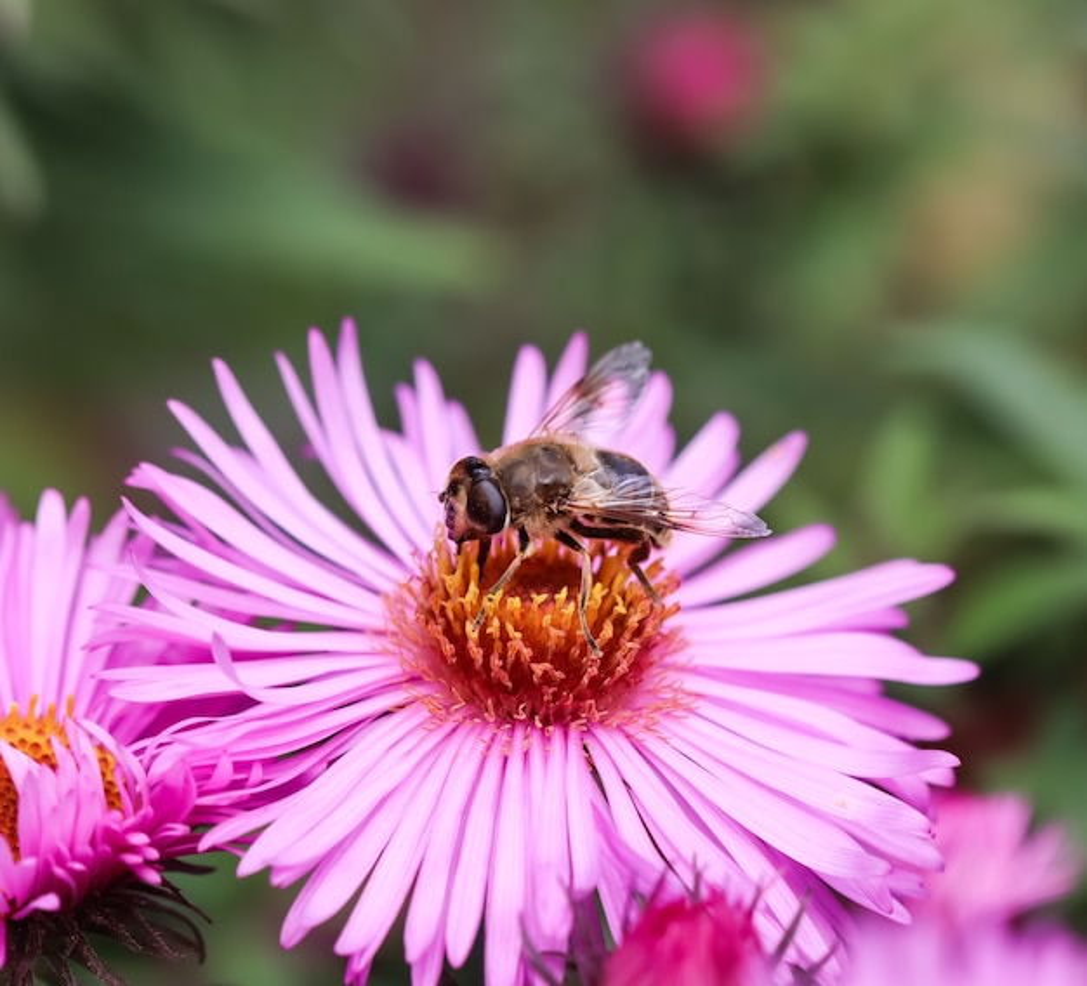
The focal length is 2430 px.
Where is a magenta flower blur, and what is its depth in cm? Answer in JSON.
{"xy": [525, 686], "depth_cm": 10.0}
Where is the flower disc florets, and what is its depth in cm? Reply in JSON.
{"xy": [535, 637], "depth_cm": 10.1}
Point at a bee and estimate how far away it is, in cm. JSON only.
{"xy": [580, 485], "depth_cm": 10.4}
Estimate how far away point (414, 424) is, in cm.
11.1
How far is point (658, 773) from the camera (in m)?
0.10
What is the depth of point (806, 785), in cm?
9.2
